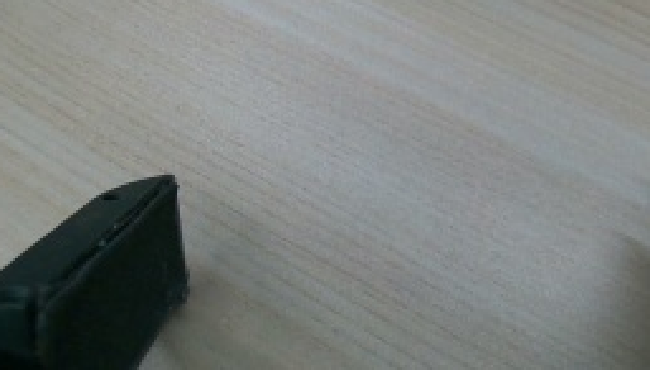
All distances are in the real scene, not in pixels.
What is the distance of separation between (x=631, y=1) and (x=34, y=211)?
0.138m

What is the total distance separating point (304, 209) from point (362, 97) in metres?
0.028

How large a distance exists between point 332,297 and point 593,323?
0.046m

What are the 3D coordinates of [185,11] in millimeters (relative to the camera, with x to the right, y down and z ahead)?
(-32, -41, 132)

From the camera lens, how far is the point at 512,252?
99 millimetres

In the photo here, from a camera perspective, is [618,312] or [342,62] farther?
[342,62]

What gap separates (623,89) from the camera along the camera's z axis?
0.112 metres

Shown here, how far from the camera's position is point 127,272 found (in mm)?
71

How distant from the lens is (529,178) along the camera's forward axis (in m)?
0.105

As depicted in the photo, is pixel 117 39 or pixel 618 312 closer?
pixel 618 312

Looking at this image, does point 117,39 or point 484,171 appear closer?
point 484,171

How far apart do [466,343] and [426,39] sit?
67mm

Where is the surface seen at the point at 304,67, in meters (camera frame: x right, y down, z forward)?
(-0.004, -0.026, 0.122)

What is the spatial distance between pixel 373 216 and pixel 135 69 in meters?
0.063

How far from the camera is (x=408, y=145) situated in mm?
111

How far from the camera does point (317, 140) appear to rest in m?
0.114

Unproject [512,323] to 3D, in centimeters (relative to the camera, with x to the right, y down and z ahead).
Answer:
(3.3, 2.4, 9.4)

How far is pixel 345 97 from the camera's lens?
11.8cm

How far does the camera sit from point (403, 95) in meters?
0.117

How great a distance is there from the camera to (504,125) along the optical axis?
0.365 ft
